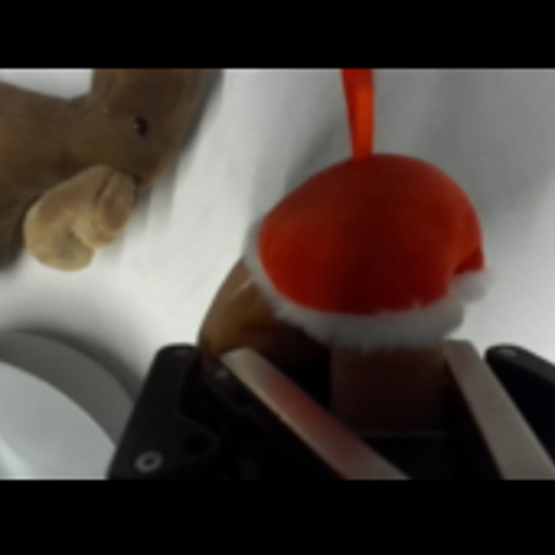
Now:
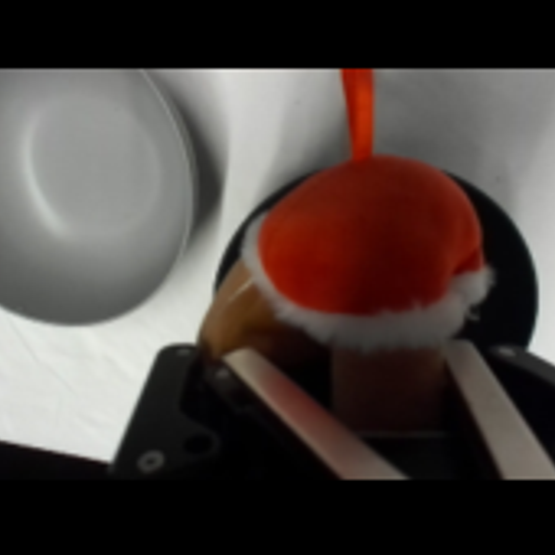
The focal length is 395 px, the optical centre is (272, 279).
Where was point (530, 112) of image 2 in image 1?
hidden
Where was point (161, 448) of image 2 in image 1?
on the gripper
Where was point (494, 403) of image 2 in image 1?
on the gripper
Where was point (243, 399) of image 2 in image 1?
on the gripper
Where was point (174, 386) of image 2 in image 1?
on the gripper
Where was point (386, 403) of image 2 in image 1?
on the gripper
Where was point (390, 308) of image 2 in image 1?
on the gripper
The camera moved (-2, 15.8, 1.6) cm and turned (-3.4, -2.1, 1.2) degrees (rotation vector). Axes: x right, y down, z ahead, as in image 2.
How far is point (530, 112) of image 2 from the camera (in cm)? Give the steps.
In image 1: hidden, so can't triangulate
Estimated depth ~ 22.4 cm
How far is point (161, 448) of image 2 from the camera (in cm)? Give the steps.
In image 1: it moves with the camera, so can't triangulate
Estimated depth ~ 8.1 cm
